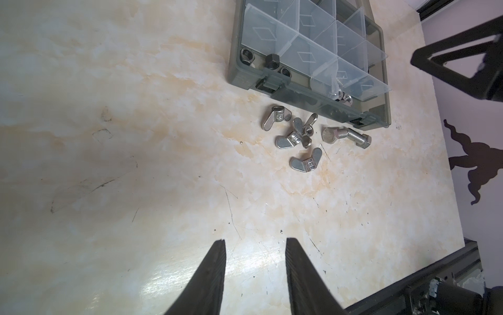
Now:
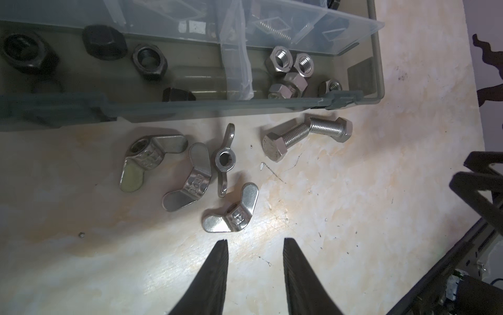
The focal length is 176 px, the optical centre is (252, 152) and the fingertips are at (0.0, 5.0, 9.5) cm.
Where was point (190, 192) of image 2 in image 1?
[291, 140]
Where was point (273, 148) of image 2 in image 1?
[331, 134]
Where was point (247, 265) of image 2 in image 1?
[307, 199]
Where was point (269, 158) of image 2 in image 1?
[325, 142]
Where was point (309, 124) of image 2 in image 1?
[348, 131]
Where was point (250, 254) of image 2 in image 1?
[309, 194]
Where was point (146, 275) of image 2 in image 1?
[261, 178]
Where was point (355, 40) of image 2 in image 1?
[375, 94]
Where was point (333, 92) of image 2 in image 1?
[366, 112]
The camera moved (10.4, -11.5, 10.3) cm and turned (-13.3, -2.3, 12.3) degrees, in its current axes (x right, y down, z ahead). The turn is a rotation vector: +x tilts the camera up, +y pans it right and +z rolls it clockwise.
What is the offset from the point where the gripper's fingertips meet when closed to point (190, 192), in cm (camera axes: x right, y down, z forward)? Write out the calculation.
In image 1: (291, 140)
Lens distortion: small
With the camera's turn undone = (291, 140) rotated by (13.3, 2.3, -12.3) degrees = (292, 88)
Shift in y = 88 - 192 = -104 px
Pixels from centre = 88 - 152 = -64 px
Depth = (focal length · move down - pixels from centre · move ahead) / shift = (176 · (-11.5) - (-64) · 10.3) / (-104) = (-2024 - (-659.2)) / (-104) = -1364.8 / (-104) = 13.1 cm
Right of the camera ≈ -4.6 cm
Down from the camera ≈ 2.8 cm
Offset = (right, down, depth) - fingertips = (-4.6, 2.8, 13.1) - (0.0, 5.0, 9.5) = (-4.6, -2.2, 3.6) cm
Would closing now pinch that exact spot? no
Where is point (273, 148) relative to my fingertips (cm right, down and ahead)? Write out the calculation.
In image 1: (331, 134)
Lens distortion: small
With the camera's turn undone = (331, 134) rotated by (13.3, 2.3, -12.3) degrees = (334, 71)
Shift in y = 71 - 148 = -77 px
Pixels from centre = 71 - 152 = -81 px
Depth = (focal length · move down - pixels from centre · move ahead) / shift = (176 · (-11.5) - (-81) · 10.3) / (-77) = (-2024 - (-834.3)) / (-77) = -1189.7 / (-77) = 15.5 cm
Right of the camera = (x - centre x) · depth / focal length = (273 - 252) · 15.5 / 176 = 1.8 cm
Down from the camera = (y - centre y) · depth / focal length = (148 - 152) · 15.5 / 176 = -0.4 cm
Offset = (right, down, depth) - fingertips = (1.8, -0.4, 15.5) - (0.0, 5.0, 9.5) = (1.8, -5.4, 6.0) cm
Would closing now pinch that exact spot? no
